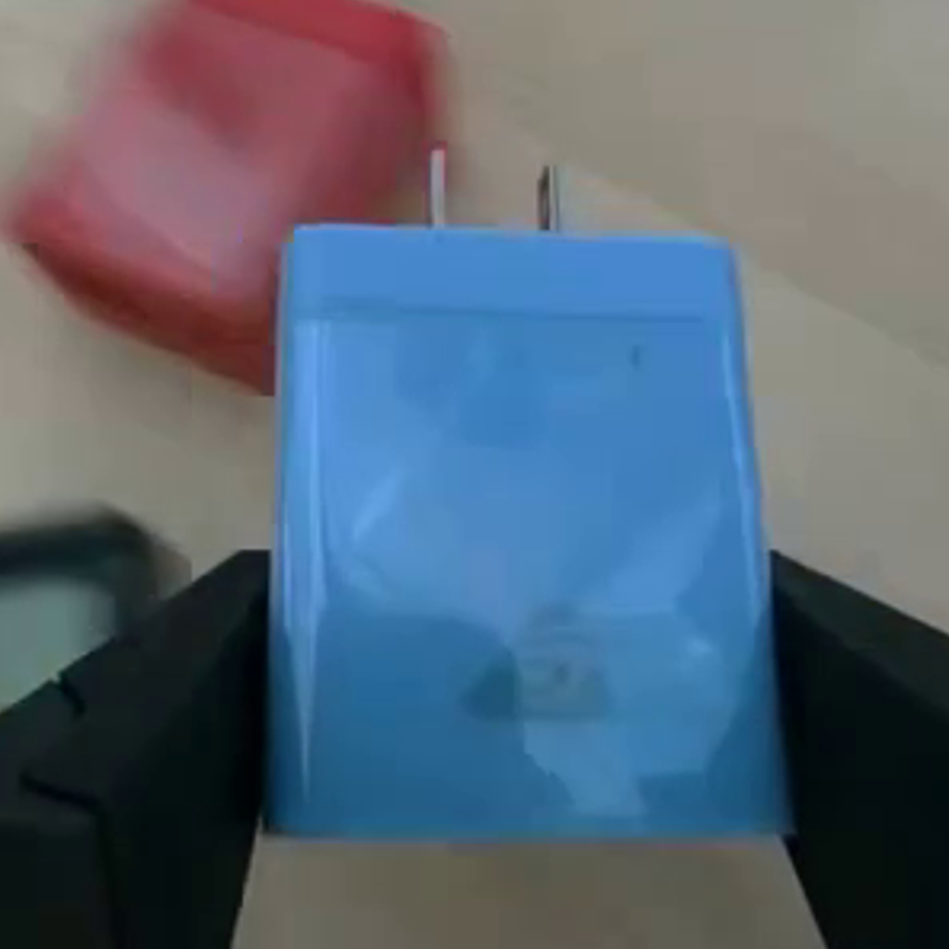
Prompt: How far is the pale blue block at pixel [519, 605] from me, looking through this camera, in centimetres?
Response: Roughly 8.6 centimetres from the viewpoint.

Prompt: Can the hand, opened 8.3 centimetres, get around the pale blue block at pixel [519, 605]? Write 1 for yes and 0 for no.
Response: 1

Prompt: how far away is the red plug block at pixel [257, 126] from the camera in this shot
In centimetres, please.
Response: Roughly 14.5 centimetres from the viewpoint.

